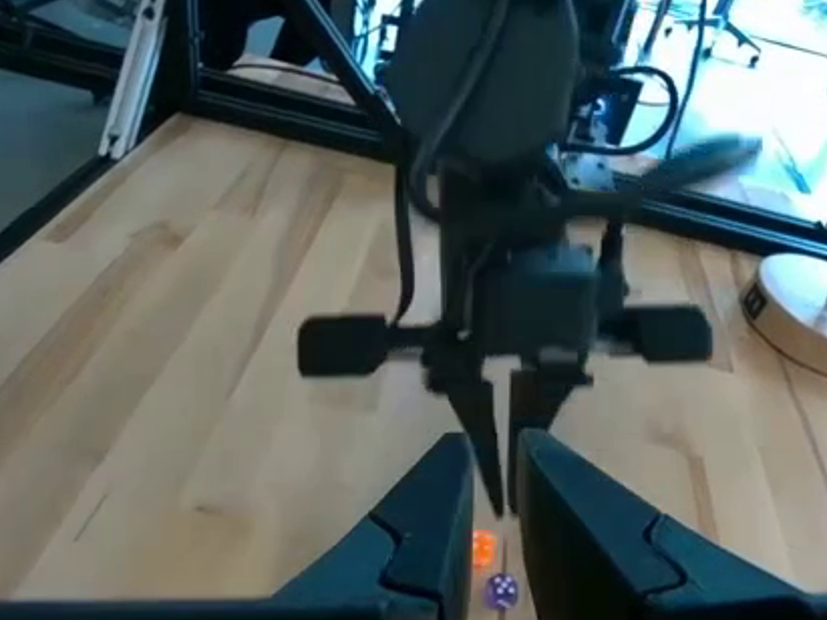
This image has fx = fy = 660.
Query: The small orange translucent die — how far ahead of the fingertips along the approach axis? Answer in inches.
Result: 7.7 inches or so.
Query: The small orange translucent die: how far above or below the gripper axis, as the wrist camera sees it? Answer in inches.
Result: Nudge it 6.6 inches down.
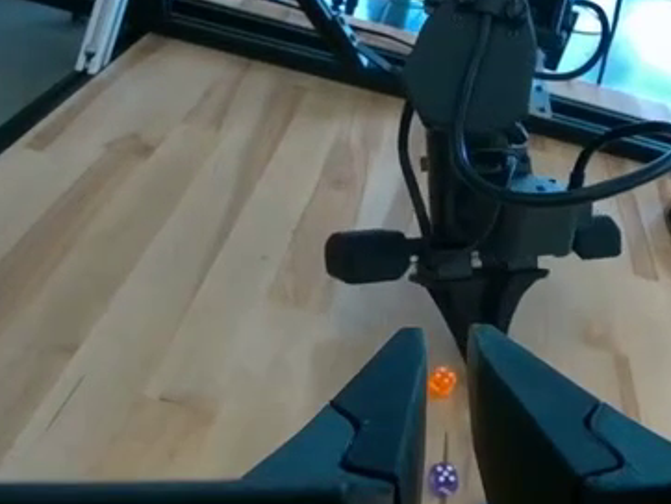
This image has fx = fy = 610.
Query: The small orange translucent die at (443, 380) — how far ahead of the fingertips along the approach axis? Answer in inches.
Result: 9.4 inches or so.
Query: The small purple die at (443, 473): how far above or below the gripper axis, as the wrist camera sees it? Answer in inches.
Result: Nudge it 6.8 inches down.
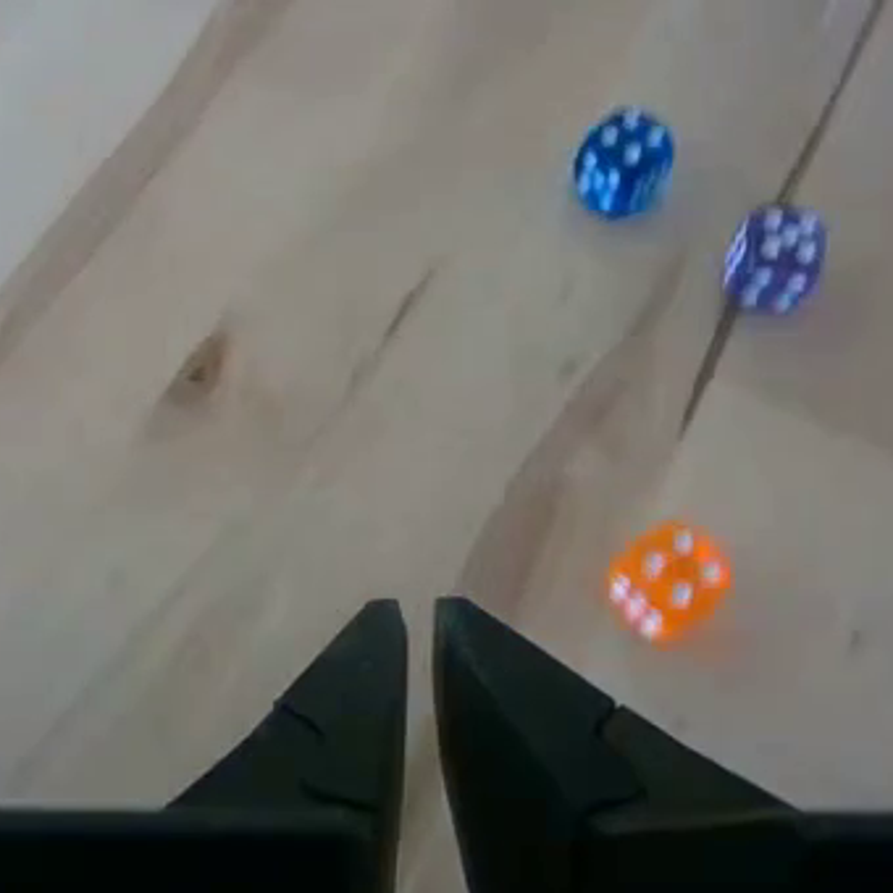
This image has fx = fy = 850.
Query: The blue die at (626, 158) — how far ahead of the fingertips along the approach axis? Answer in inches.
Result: 2.9 inches or so.
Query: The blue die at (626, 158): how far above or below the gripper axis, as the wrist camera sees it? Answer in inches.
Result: Nudge it 2.3 inches up.
